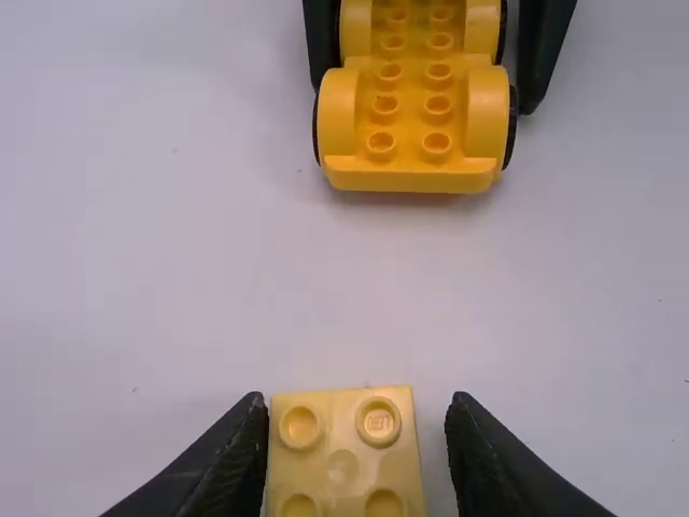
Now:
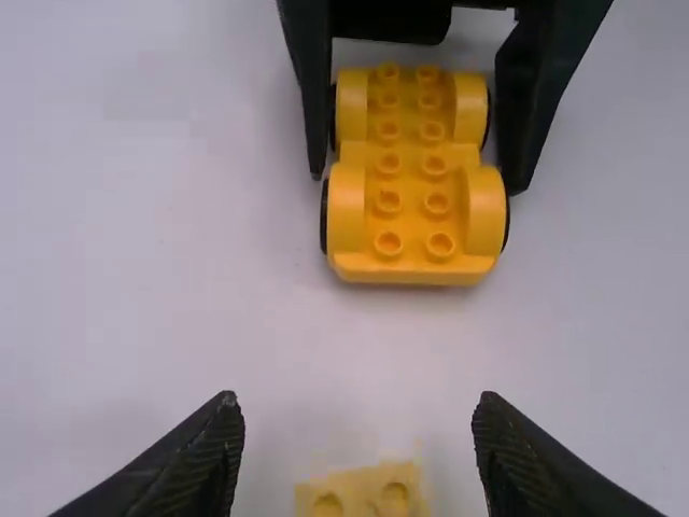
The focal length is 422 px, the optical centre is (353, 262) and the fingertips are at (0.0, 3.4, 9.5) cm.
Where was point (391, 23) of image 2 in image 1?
out of view
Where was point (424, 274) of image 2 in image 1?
[418, 174]
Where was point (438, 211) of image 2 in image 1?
[437, 113]
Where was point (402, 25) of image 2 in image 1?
out of view
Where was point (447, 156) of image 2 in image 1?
[453, 63]
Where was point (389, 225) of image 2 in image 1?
[383, 128]
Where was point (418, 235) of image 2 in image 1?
[413, 136]
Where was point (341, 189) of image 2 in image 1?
[332, 89]
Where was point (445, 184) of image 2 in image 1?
[449, 90]
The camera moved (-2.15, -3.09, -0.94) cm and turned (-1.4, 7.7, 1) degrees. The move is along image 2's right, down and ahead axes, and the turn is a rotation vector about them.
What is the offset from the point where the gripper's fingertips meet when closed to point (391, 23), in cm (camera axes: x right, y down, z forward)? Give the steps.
Match in image 1: out of view, so can't triangulate
Depth by eye ≈ 18.6 cm
Right of the camera ≈ 1.7 cm
Down from the camera ≈ -10.7 cm
From the fingertips = (right, down, depth) - fingertips = (1.7, -10.7, 18.6) - (0.0, 3.4, 9.5) = (1.7, -14.1, 9.1) cm
Would the fingertips close on that exact spot? no
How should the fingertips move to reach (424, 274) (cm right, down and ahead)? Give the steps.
Match in image 1: (418, 174)
Lens distortion: small
Without the rotation = (418, 174) rotated by (1.4, -7.7, -1) degrees = (359, 164)
Shift in y = 164 - 274 = -110 px
Pixels from centre = 164 - 262 = -98 px
Depth = (focal length × move down - pixels from centre × move ahead) / shift = (422 × (-3.09) - (-98) × (-0.94)) / (-110) = (-1303.98 - 92.12) / (-110) = -1396.1 / (-110) = 12.7 cm
Right of the camera = (x - centre x) × depth / focal length = (424 - 353) × 12.7 / 422 = 2.1 cm
Down from the camera = (y - centre y) × depth / focal length = (274 - 262) × 12.7 / 422 = 0.4 cm
From the fingertips = (right, down, depth) - fingertips = (2.1, 0.4, 12.7) - (0.0, 3.4, 9.5) = (2.1, -3.0, 3.2) cm
Would the fingertips close on that exact spot? no
